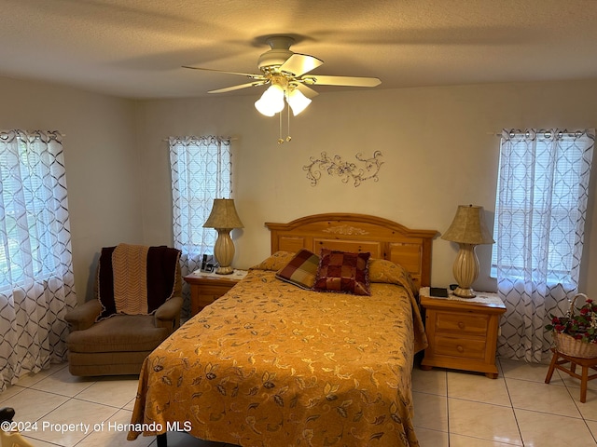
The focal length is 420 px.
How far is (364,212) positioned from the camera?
3.84 meters

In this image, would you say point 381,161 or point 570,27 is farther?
point 381,161

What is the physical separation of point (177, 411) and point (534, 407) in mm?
2382

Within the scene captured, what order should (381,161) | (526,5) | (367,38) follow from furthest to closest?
(381,161) > (367,38) > (526,5)

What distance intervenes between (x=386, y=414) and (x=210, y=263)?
267 centimetres

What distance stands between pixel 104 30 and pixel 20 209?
1848 mm

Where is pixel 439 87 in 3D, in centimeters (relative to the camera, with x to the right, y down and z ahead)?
(119, -115, 353)

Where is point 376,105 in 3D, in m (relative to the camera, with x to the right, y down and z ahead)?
(0.69, -1.04, 3.70)

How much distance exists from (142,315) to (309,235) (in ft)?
5.41

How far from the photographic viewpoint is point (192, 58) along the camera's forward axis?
253cm

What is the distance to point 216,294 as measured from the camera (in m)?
3.93

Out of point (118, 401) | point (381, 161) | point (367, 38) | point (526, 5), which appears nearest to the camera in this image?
point (526, 5)

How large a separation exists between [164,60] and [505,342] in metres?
3.47

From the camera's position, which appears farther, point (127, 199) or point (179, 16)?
point (127, 199)

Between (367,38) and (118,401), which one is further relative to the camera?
(118,401)

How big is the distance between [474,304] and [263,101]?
7.55 feet

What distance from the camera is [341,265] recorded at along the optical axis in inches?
136

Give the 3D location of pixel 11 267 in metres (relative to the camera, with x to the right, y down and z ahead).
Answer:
(-2.18, 0.34, 3.17)

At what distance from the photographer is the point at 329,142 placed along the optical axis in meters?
3.85

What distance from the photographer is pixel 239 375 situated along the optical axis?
6.97 ft

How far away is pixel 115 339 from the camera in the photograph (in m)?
3.17

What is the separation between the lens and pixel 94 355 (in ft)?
10.4

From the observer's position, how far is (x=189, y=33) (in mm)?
2039
